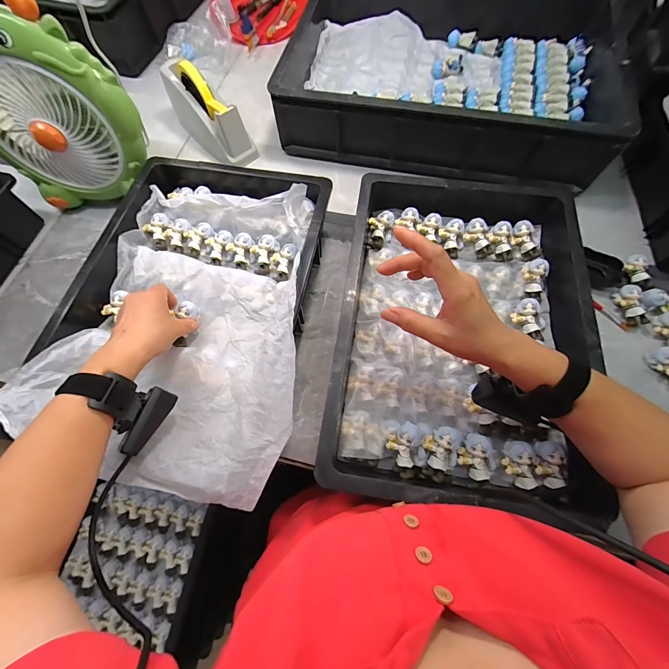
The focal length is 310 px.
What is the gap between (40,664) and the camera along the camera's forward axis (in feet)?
0.51

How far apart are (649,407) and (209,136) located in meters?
0.74

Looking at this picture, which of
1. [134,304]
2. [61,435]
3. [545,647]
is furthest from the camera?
[134,304]

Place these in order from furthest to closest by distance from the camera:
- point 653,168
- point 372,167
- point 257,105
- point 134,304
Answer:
1. point 257,105
2. point 372,167
3. point 653,168
4. point 134,304

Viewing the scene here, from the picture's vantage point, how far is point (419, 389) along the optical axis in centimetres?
40.6

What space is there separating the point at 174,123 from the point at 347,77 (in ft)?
1.21

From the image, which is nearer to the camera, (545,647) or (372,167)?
(545,647)

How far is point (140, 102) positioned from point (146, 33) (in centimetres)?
15.8

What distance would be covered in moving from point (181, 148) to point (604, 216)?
2.532 feet

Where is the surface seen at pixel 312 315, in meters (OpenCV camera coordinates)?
(-0.034, -0.029, 0.482)

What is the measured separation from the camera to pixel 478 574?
200 mm

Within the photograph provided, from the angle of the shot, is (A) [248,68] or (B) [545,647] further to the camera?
(A) [248,68]

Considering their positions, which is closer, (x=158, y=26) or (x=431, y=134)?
(x=431, y=134)

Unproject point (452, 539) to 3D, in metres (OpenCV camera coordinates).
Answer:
(0.087, 0.151, 0.226)

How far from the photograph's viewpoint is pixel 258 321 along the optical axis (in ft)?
1.40

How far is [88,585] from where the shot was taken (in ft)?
2.00

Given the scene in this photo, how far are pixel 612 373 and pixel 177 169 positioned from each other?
0.72 metres

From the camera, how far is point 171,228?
481 millimetres

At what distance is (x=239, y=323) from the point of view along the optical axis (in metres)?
0.42

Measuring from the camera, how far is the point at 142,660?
0.18 meters

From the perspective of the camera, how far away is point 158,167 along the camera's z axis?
48.5 centimetres

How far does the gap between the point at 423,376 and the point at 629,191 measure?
0.45m

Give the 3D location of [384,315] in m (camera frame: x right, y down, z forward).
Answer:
(0.048, -0.018, 0.295)
